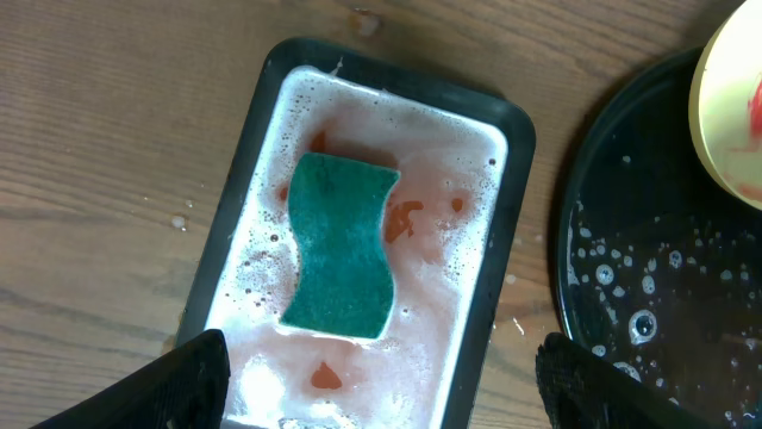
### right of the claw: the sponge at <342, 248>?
No.

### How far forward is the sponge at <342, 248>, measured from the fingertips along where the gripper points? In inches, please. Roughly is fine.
Something like 6 inches.

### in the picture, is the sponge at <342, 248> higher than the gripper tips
Yes.

